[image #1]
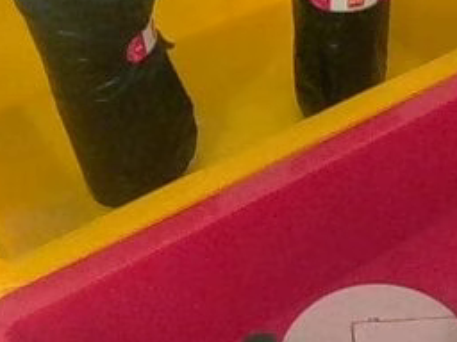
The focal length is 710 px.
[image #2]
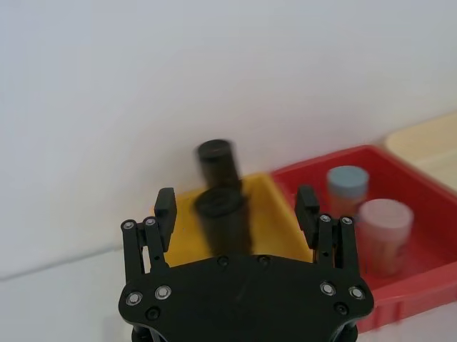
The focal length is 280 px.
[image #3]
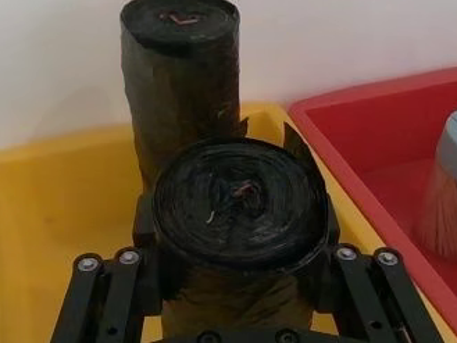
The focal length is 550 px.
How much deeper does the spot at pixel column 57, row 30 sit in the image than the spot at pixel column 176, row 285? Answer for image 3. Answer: Around 12.5 centimeters deeper.
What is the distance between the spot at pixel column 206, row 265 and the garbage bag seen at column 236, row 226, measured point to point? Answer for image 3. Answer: My estimate is 1.5 centimeters.
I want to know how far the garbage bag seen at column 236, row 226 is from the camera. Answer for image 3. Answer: About 15.9 centimeters from the camera.
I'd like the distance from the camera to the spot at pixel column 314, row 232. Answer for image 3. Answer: Looks like 16.1 centimeters.
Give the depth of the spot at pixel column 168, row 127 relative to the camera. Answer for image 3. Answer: Roughly 21.9 centimeters from the viewpoint.
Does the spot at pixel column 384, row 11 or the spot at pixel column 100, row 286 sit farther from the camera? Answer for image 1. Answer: The spot at pixel column 384, row 11 is further.
